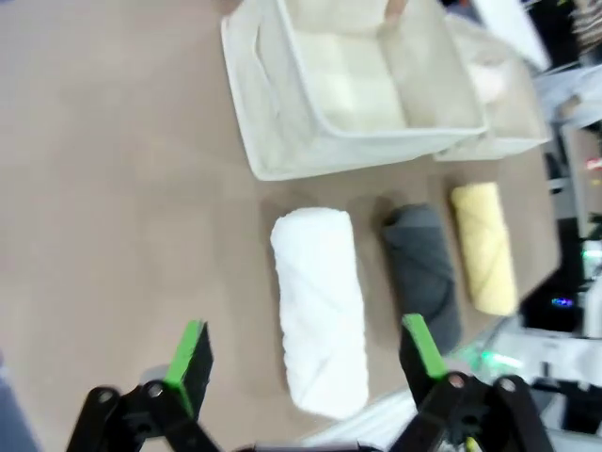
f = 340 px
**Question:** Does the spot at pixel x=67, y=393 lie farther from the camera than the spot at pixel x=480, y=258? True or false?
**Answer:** False

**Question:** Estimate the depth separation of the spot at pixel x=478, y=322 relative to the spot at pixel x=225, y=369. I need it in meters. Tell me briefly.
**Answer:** Approximately 0.216 metres.

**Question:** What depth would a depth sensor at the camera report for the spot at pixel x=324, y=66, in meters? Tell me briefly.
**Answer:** Depth: 0.426 metres.

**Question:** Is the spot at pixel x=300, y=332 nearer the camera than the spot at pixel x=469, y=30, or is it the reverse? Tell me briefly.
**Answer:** The closer one is the spot at pixel x=300, y=332.

